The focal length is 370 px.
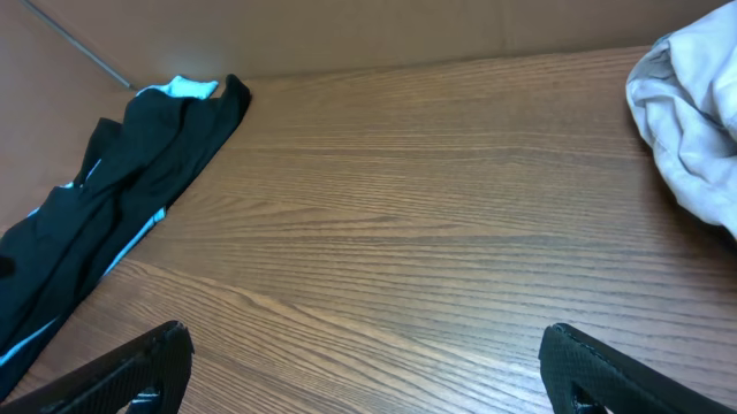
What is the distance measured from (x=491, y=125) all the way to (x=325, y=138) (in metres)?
0.226

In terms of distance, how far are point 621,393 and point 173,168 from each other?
2.189 feet

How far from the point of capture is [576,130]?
393 mm

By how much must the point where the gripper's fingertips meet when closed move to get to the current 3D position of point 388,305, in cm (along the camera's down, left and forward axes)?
(6.3, -2.3, 27.0)

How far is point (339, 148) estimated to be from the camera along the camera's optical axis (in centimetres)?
51.3

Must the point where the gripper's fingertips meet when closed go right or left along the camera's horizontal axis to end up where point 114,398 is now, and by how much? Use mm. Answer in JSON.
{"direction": "left", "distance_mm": 45}

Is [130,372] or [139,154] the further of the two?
[139,154]

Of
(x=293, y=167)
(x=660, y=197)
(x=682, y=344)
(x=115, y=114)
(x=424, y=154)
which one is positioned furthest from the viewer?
(x=115, y=114)

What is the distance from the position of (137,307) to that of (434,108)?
470mm

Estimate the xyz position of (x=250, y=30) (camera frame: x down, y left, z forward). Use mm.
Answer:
(-278, 182, 590)

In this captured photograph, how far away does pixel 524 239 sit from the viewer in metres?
0.351

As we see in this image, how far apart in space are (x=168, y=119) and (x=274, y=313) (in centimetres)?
45.9

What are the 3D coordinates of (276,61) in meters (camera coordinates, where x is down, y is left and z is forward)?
(-0.247, 0.151, 0.639)

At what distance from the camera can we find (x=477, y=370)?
0.306 metres

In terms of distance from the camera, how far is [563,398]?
84 millimetres

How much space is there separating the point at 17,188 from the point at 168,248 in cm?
52.3

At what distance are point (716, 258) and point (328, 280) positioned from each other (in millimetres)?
337

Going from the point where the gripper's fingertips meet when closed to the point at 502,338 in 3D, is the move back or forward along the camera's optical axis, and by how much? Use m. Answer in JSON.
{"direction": "forward", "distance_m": 0.217}

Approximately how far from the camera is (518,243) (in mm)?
351

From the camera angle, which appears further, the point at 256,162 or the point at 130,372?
the point at 256,162

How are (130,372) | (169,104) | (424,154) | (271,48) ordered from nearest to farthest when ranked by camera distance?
(130,372) → (424,154) → (271,48) → (169,104)

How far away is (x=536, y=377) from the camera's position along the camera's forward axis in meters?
0.289

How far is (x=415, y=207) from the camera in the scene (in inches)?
16.35

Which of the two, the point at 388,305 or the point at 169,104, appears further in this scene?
the point at 169,104

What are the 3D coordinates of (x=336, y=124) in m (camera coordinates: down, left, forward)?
(-0.117, 0.041, 0.543)

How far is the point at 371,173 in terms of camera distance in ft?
1.534

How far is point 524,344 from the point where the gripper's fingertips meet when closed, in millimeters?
259
